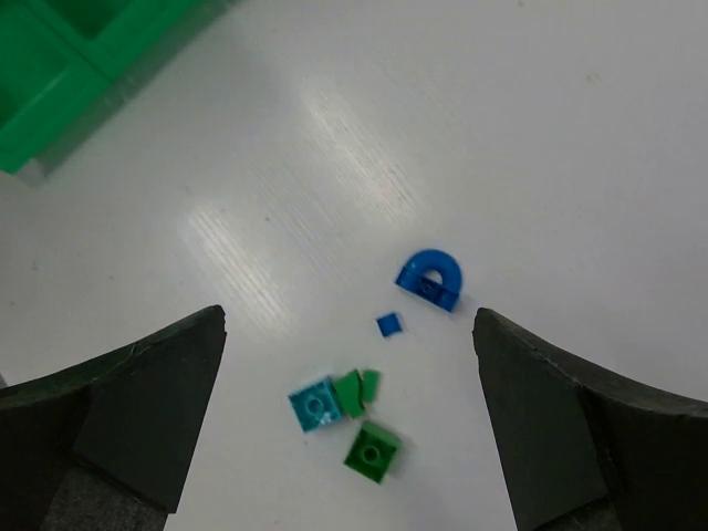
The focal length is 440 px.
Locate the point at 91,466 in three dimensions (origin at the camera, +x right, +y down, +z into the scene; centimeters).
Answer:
(-5.0, 3.7, 7.8)

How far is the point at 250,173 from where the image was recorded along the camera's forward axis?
1.207 ft

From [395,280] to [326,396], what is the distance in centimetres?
10.3

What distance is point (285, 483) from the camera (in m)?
0.348

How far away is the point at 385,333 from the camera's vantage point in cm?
33.9

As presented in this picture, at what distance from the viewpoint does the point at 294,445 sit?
1.144ft

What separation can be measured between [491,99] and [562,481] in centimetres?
32.1

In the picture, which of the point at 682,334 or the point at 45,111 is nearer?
the point at 682,334

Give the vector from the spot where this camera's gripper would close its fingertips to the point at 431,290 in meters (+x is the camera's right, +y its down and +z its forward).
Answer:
(0.057, 0.002, 0.176)

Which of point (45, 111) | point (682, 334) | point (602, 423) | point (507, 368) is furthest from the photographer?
point (45, 111)

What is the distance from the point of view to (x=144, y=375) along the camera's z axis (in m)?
0.097

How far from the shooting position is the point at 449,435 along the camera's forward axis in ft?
1.093

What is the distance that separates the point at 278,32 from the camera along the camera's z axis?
1.222 feet

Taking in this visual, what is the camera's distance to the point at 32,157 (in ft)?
1.305

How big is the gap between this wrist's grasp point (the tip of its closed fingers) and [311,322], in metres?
0.209

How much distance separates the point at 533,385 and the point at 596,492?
0.027m

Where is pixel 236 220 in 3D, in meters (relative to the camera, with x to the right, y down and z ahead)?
(-0.107, -0.036, 0.367)

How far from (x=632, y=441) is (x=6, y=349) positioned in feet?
1.611

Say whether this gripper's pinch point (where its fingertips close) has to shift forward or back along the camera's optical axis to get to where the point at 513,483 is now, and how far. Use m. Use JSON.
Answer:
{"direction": "back", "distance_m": 0.039}

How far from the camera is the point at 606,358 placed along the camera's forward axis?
0.322m

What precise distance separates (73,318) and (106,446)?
364mm

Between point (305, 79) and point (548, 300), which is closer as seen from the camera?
point (548, 300)

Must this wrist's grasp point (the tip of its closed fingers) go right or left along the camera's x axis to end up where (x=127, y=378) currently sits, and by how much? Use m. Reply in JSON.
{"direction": "left", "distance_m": 0.044}

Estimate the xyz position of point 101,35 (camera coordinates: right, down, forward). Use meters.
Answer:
(-0.208, -0.181, 0.342)

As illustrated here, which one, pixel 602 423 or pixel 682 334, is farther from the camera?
pixel 682 334

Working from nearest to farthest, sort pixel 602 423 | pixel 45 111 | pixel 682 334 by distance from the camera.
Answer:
pixel 602 423
pixel 682 334
pixel 45 111

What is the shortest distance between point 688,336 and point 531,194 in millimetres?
154
